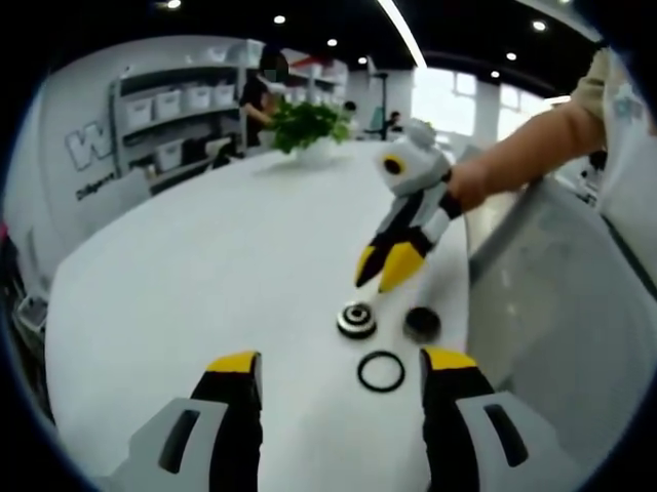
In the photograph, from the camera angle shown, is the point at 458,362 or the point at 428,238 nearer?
the point at 458,362

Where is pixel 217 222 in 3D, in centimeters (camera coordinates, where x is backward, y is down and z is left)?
(-45.8, -6.7, 27.9)

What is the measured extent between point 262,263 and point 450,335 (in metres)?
0.283

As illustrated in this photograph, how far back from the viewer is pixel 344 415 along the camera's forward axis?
15.1 cm

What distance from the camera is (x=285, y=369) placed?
0.189 meters

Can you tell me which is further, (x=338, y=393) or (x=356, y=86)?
(x=356, y=86)

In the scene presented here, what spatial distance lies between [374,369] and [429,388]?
0.127 m

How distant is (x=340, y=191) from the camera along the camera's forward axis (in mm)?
595

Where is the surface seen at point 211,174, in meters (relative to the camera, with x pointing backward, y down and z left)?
(-0.924, -0.386, 0.622)

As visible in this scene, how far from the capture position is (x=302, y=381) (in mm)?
179

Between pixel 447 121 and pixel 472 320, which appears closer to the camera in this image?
pixel 472 320

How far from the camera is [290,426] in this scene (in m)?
0.140

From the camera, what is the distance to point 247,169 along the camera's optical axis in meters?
0.912

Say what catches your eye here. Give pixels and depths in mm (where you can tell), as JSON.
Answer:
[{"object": "loose black rubber ring", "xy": [380, 372]}, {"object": "potted plant", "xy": [309, 123], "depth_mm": 720}]

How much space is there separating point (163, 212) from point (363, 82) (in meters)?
4.660

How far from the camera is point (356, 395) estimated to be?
16.8 cm

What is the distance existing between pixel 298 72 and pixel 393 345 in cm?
350.0

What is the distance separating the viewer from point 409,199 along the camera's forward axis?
248 millimetres
